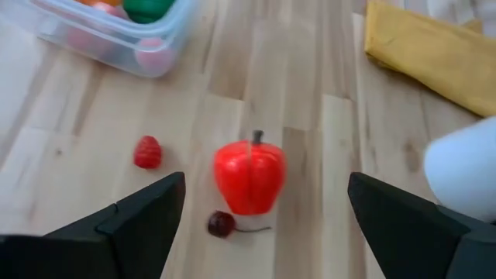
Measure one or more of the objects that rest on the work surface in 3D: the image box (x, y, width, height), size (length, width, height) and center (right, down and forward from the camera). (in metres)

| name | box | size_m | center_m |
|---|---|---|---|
| red toy apple | [214, 130, 72, 85] | [0.057, 0.052, 0.048] | [0.001, 0.031, 0.202] |

